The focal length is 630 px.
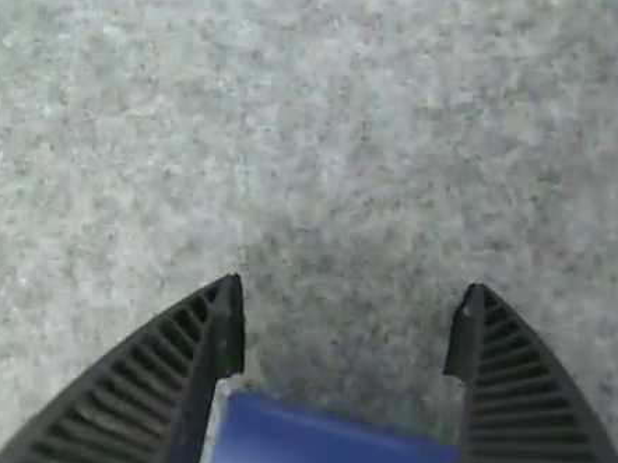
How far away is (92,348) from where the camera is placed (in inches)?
5.19

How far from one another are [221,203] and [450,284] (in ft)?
0.161

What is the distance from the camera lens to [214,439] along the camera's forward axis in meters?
0.129

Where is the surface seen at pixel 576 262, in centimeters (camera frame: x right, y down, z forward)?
(5.1, 0.6, 12.6)

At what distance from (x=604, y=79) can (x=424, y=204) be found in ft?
0.143

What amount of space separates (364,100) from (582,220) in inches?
1.92

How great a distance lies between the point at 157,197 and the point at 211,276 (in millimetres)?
21

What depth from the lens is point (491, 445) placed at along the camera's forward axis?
8.7 cm

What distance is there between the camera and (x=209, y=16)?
13.7 centimetres

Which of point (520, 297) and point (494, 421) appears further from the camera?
point (520, 297)

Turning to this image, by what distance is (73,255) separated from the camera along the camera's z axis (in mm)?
134

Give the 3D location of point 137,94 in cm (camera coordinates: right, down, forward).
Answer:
(-3.8, -3.0, 13.6)

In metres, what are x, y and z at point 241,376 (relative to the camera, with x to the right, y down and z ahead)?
(-0.014, 0.029, 0.129)

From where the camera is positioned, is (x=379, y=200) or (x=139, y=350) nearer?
(x=139, y=350)

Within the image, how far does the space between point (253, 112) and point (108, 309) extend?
0.169 ft

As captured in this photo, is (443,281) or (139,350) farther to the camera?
(443,281)

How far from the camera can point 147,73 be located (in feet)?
0.448

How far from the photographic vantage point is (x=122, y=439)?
0.086 meters

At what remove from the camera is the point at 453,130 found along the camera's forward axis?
0.428 feet

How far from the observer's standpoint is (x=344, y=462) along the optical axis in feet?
0.385

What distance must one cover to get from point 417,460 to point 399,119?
65 millimetres
